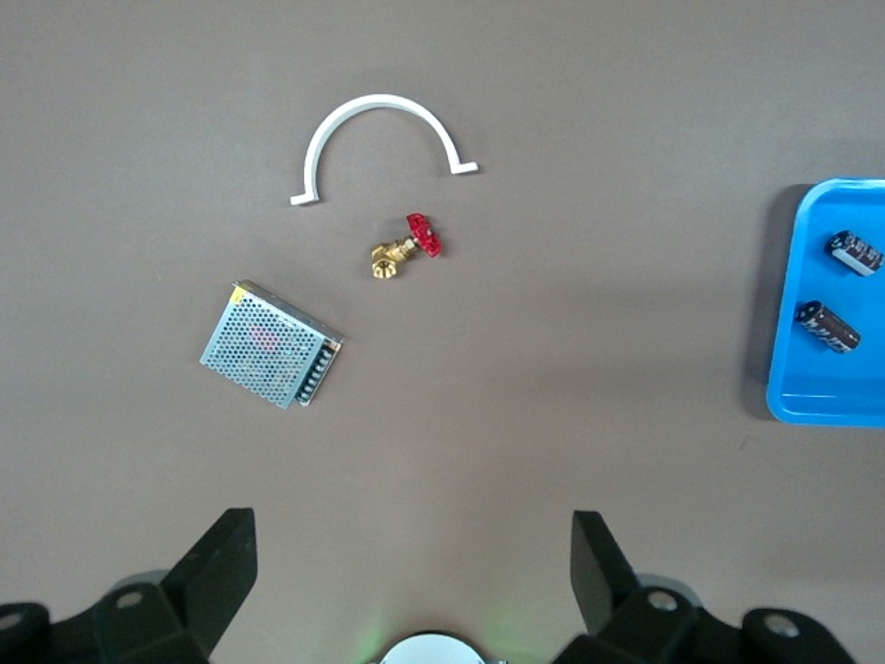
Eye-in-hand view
how far ahead of the gripper tips is the red valve near column 429, row 241 along its axis -> 399 mm.
